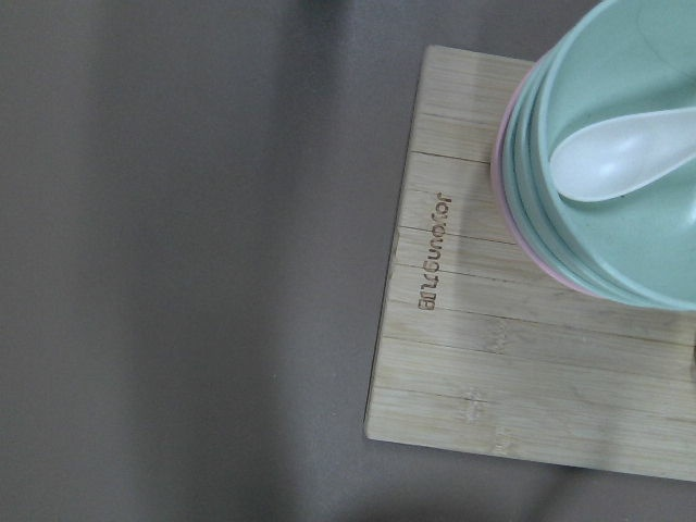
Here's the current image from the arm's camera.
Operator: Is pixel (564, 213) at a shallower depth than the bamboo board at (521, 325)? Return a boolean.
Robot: True
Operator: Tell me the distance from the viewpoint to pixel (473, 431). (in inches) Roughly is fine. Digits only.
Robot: 12
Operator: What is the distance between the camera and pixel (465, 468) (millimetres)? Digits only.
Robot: 326
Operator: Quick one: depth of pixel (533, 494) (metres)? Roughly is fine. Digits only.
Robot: 0.33
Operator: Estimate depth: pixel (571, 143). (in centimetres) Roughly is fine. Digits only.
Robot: 23
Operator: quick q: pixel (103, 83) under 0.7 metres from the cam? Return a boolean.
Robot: True
